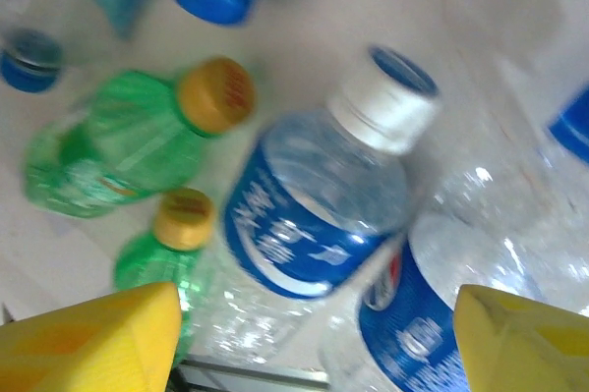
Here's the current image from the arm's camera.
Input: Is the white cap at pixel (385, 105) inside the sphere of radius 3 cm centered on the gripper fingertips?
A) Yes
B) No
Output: B
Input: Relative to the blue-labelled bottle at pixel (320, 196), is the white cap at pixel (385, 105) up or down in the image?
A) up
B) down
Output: A
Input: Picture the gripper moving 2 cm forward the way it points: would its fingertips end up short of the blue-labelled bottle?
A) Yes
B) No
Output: A
